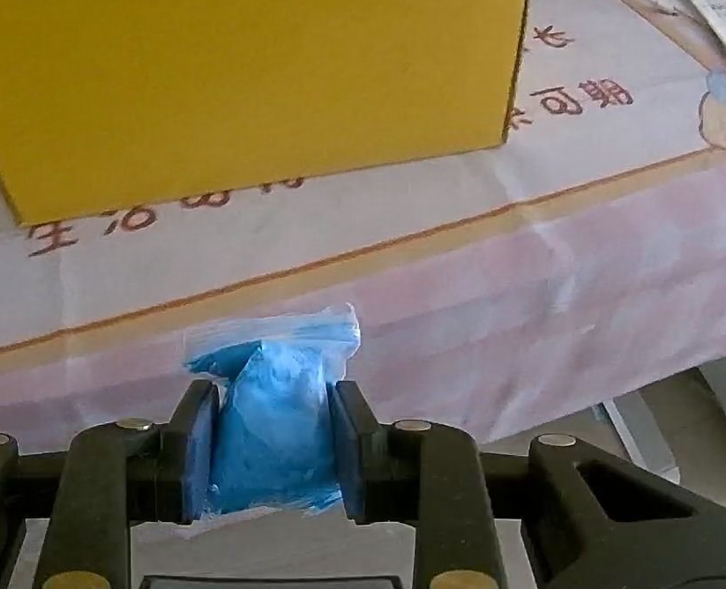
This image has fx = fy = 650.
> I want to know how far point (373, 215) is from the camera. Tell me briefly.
About 28.9 cm from the camera.
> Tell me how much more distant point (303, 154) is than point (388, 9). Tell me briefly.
Point (303, 154) is farther by 4.9 cm.
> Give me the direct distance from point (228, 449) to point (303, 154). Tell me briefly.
About 18.7 cm apart.
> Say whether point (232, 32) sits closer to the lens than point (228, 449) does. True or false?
false
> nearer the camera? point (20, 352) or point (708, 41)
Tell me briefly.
Point (20, 352), it seems.
